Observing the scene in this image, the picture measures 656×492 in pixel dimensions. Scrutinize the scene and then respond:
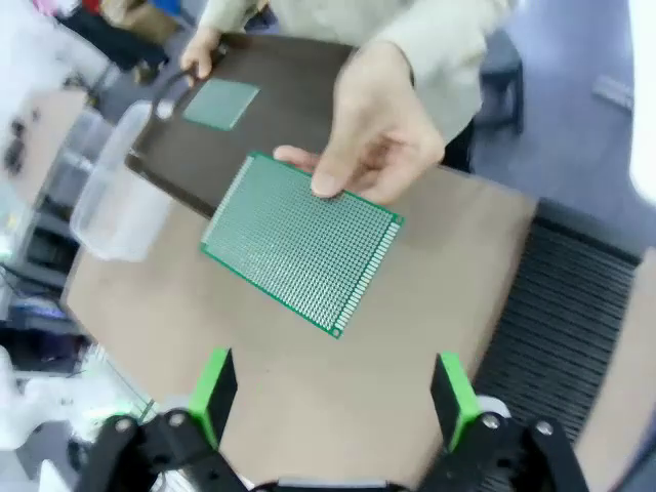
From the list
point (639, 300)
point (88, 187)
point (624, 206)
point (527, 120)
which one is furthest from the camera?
point (527, 120)

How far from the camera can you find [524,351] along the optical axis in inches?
16.71

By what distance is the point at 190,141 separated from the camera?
493mm

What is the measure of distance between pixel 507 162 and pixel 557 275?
114.9 centimetres

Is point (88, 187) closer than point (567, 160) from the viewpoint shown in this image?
Yes

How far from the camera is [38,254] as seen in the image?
69.44 inches

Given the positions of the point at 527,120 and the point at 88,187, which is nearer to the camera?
the point at 88,187

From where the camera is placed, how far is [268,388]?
1.809 ft

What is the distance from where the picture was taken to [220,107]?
0.49 metres

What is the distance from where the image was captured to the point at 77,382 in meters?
0.75

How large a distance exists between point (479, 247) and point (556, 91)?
146.6 cm

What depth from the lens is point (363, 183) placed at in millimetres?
267

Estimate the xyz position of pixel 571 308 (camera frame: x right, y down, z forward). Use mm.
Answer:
(327, 67, 415)

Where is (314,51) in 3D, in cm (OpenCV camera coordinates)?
(-1.9, -28.5, 45.1)

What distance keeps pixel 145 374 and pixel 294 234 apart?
588 millimetres

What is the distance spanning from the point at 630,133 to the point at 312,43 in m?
1.64

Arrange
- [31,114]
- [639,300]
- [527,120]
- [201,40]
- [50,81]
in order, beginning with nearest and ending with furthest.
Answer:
[639,300] → [201,40] → [527,120] → [31,114] → [50,81]

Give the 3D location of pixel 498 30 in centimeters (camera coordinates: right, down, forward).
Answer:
(65.8, -87.8, 111.1)

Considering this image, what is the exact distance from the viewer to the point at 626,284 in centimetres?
39.0

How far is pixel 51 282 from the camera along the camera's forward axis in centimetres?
151.6

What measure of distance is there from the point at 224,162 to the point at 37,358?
2.44 m

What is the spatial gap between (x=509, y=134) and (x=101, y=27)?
2.55 meters

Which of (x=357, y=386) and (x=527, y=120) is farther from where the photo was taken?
(x=527, y=120)
